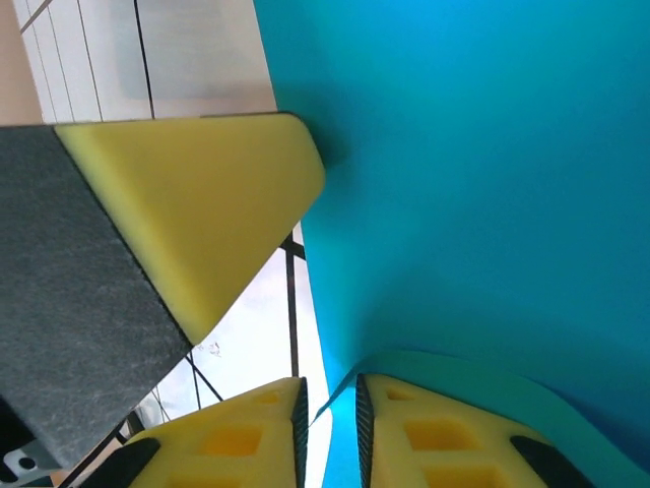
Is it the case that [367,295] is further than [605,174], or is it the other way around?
[367,295]

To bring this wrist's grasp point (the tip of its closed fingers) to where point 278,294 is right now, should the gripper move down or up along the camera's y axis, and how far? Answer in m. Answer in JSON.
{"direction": "up", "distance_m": 0.020}

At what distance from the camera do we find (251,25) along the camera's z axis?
0.099 metres

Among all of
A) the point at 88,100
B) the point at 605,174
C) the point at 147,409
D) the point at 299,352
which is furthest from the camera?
the point at 147,409

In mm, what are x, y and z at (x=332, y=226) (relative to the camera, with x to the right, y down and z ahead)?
(2, -5, 94)

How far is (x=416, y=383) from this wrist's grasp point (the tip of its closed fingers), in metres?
0.022

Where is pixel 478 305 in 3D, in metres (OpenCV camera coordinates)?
(0.026, 0.010, 0.067)

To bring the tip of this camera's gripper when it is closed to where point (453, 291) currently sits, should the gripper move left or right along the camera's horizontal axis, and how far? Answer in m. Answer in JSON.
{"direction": "right", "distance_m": 0.020}

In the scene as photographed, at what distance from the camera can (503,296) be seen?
0.206ft

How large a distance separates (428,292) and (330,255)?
29mm

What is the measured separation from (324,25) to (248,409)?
0.248 ft

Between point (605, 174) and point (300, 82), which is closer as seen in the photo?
point (605, 174)

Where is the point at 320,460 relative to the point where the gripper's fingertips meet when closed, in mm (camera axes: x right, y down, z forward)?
(-3, 34, 36)

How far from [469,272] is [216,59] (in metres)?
0.096

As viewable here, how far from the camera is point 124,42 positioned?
178 mm

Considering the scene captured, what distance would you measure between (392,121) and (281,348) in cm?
8.4

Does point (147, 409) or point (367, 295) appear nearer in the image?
point (367, 295)

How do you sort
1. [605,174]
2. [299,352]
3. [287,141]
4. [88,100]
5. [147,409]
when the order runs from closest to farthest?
[605,174] < [287,141] < [299,352] < [88,100] < [147,409]

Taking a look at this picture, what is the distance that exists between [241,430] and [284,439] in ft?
0.038

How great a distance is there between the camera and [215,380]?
0.639 ft

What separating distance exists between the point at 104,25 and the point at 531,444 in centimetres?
24.0

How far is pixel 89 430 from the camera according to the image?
0.064 m

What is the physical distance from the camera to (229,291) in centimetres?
6.2

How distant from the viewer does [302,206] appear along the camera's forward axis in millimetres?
74

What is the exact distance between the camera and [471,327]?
69mm

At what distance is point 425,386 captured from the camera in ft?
0.265

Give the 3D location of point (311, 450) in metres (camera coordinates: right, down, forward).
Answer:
(-0.004, 0.067, 0.132)
